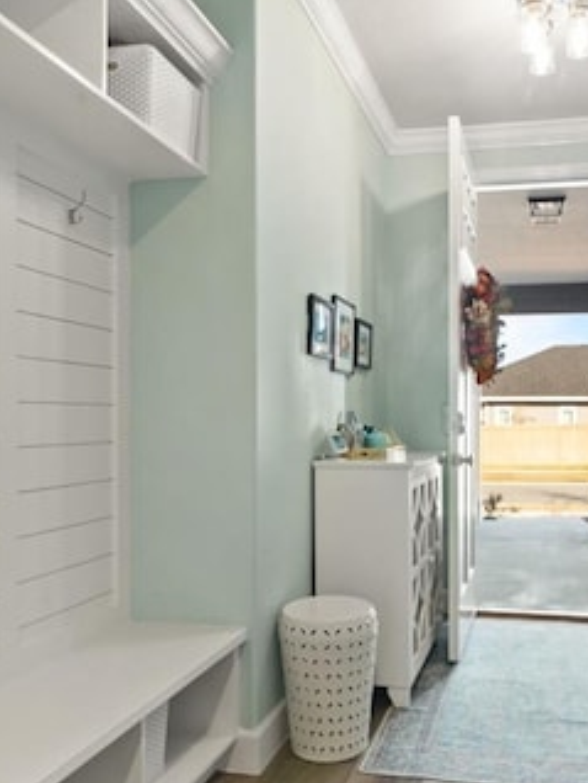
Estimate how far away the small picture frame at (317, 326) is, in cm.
300.4
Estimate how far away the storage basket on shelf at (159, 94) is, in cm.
209.5
